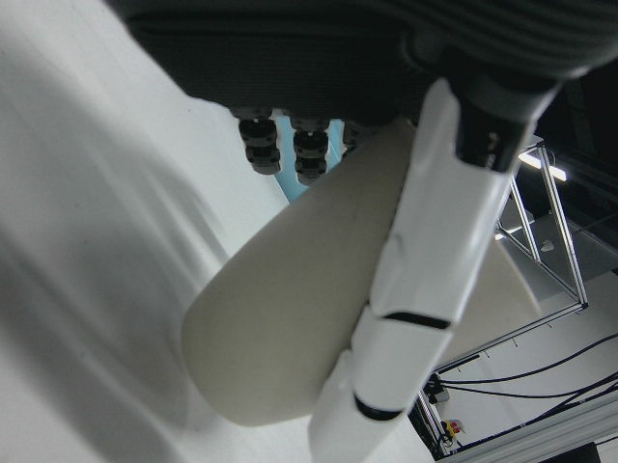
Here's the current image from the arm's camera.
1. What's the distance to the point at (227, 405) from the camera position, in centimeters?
13.6 centimeters, roughly.
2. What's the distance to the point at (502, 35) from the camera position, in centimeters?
6.0 centimeters, roughly.
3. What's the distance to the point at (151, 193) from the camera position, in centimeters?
22.6 centimeters, roughly.
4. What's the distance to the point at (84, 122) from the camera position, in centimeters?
19.4 centimeters, roughly.
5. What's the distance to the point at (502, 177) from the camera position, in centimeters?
7.4 centimeters, roughly.
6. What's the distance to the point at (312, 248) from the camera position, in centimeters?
11.4 centimeters, roughly.
